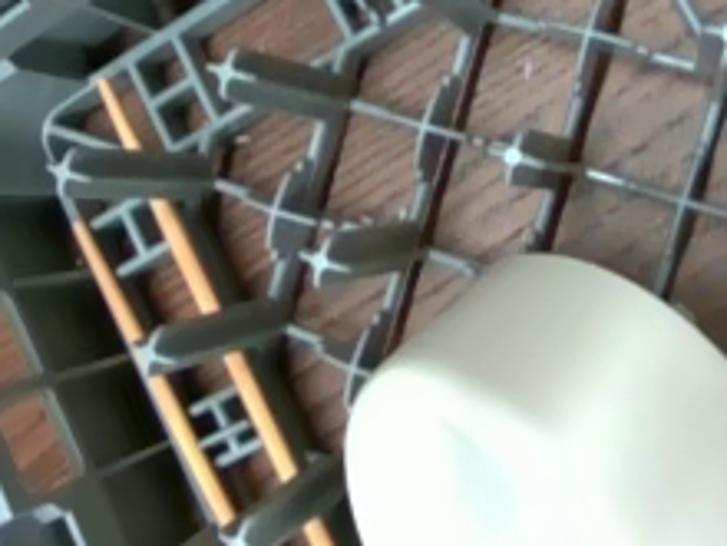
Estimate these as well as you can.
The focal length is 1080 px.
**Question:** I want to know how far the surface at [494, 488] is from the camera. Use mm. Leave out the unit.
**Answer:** 224

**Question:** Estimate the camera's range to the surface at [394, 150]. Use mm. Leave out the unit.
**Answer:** 341

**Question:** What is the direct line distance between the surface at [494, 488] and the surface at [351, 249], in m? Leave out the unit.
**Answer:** 0.083

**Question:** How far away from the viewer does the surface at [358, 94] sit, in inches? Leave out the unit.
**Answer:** 13.5

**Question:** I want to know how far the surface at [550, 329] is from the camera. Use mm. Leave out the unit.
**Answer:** 231

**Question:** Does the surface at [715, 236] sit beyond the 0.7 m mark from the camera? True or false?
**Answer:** false

